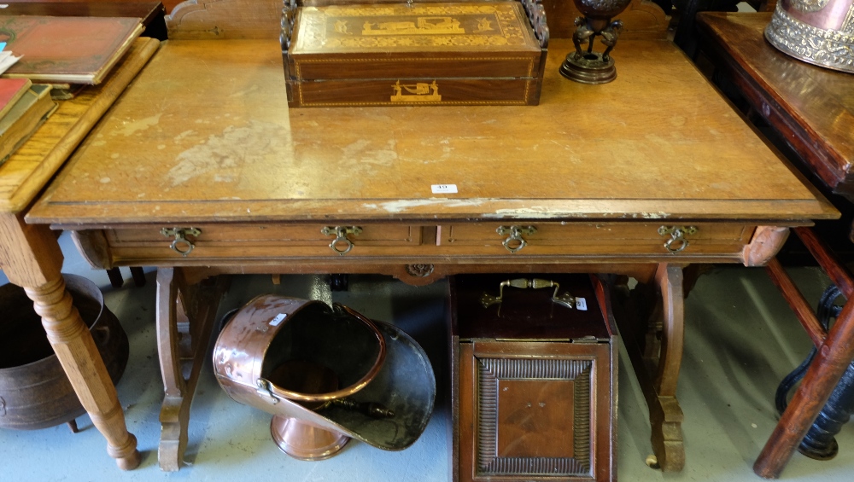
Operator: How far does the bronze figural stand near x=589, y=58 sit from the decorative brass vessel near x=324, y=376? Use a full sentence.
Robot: The bronze figural stand near x=589, y=58 lies at a distance from the decorative brass vessel near x=324, y=376 of about 0.78 m.
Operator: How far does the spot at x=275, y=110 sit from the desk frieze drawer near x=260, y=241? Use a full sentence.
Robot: The spot at x=275, y=110 lies at a distance from the desk frieze drawer near x=260, y=241 of about 0.24 m.
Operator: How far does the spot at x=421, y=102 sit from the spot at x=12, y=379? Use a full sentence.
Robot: The spot at x=421, y=102 lies at a distance from the spot at x=12, y=379 of about 0.84 m.
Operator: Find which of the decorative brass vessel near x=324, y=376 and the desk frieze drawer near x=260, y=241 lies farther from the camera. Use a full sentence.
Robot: Measured from the camera, the farther of the decorative brass vessel near x=324, y=376 and the desk frieze drawer near x=260, y=241 is the decorative brass vessel.
